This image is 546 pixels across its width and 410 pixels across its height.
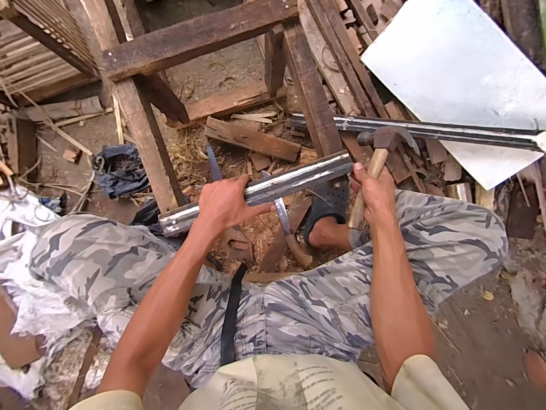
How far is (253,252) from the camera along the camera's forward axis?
863 mm

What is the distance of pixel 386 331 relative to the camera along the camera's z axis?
37.3 centimetres

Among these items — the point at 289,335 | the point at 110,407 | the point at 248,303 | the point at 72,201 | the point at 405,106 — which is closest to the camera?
the point at 110,407

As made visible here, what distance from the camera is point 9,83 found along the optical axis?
73.2cm

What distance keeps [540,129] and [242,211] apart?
0.87 meters

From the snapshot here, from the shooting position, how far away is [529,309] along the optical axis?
2.986ft

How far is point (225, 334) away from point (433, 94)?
87.7 cm

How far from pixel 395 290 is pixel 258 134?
2.057 feet

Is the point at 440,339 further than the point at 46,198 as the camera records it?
Yes

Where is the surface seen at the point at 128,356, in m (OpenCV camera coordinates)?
(-0.206, 0.216, 0.336)

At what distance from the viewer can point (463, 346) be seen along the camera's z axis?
910 mm

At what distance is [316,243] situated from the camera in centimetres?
76.3

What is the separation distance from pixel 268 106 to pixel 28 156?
32.79 inches

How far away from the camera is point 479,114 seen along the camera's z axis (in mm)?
724

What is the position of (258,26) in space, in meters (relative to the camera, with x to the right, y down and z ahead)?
(-0.029, -0.360, 0.475)

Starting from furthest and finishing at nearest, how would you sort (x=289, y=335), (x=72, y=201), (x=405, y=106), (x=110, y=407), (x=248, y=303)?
1. (x=72, y=201)
2. (x=405, y=106)
3. (x=248, y=303)
4. (x=289, y=335)
5. (x=110, y=407)

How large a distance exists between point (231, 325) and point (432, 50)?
0.92m

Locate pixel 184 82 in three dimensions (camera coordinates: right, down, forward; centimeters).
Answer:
(-30.8, -42.9, 82.5)

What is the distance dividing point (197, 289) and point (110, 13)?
602 millimetres

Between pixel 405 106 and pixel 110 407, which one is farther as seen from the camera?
pixel 405 106

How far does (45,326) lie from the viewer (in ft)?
2.34

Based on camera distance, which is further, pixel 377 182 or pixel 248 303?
pixel 248 303

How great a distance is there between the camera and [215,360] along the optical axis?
408mm
